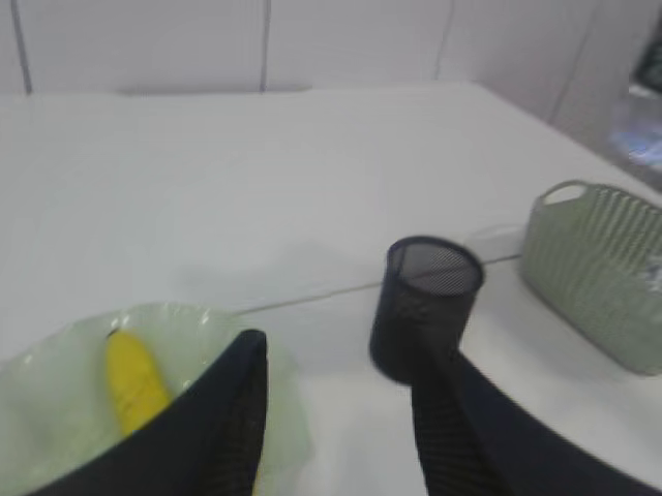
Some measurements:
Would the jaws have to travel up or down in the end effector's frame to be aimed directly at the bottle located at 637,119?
Up
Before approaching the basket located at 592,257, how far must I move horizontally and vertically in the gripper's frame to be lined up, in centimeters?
Right 23.9 cm and down 12.4 cm
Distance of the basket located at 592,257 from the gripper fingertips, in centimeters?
Approx. 43.4 cm
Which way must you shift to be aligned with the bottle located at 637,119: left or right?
Right
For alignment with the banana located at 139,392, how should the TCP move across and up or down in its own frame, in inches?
Left 5.5 in and down 6.4 in
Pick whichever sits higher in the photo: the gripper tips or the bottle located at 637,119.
The bottle located at 637,119
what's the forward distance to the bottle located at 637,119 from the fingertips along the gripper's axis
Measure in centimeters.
Approx. 12.8 cm
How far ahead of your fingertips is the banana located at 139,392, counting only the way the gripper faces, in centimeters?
Approx. 19.2 cm
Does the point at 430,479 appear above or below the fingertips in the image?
Below
